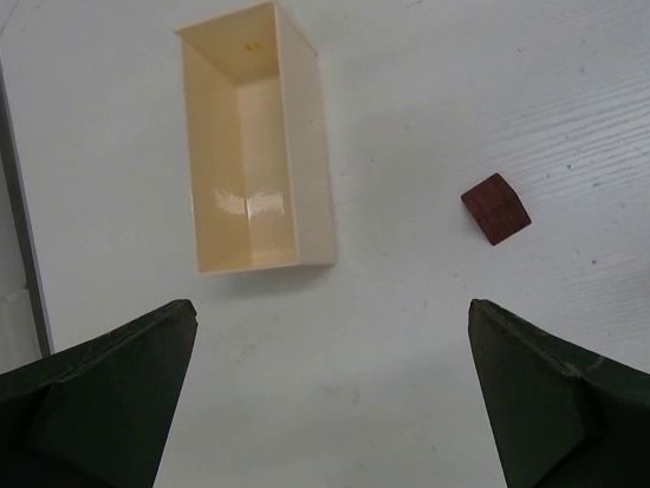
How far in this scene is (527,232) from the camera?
0.973ft

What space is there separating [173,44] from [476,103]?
0.262 m

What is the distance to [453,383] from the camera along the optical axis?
12.20 inches

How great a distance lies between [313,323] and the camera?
1.142ft

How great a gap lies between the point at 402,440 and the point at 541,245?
0.165 meters

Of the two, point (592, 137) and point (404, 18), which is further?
point (404, 18)

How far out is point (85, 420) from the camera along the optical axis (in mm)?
91

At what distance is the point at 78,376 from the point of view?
89 millimetres

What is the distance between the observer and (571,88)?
29.1cm

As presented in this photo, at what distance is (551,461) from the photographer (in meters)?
0.087

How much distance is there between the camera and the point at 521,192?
0.299 m

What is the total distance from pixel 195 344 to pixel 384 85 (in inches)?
9.97

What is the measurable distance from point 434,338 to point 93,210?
0.323 metres

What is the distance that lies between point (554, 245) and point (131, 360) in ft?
0.872

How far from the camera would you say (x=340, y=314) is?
0.340m

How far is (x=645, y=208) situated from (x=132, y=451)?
300mm

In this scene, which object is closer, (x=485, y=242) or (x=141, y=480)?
(x=141, y=480)

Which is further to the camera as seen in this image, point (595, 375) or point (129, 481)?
point (129, 481)

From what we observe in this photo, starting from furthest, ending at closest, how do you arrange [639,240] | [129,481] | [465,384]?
[465,384]
[639,240]
[129,481]

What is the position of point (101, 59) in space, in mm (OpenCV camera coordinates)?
(-204, -168, 433)

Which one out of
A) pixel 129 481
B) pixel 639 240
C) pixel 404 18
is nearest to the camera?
pixel 129 481

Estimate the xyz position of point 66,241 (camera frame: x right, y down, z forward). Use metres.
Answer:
(-0.241, -0.002, 0.441)

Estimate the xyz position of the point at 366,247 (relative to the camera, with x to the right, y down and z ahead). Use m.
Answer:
(0.031, 0.003, 0.335)
